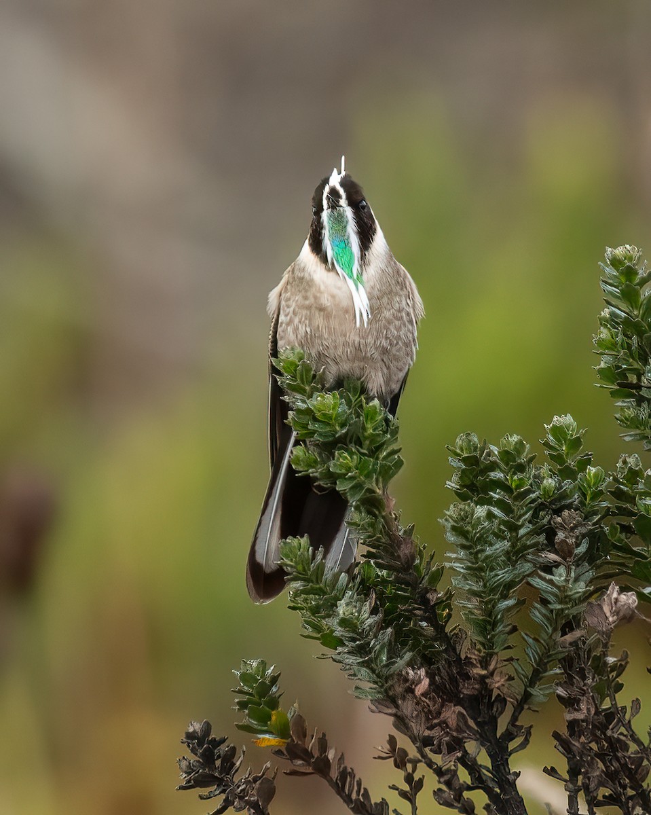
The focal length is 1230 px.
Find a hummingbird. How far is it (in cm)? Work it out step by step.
Location: (337, 342)
Endpoints: (269, 600), (344, 159)
Size in pixels = sqrt((344 - 269)^2 + (600 - 159)^2) = 447 px
Actual size ≈ 9.8 cm
Distance from the camera = focal length * actual size / size in pixels = 1230 * 9.8 / 447 = 27.0 cm
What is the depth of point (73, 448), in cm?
35.8
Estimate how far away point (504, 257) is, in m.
0.348
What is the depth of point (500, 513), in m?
0.183
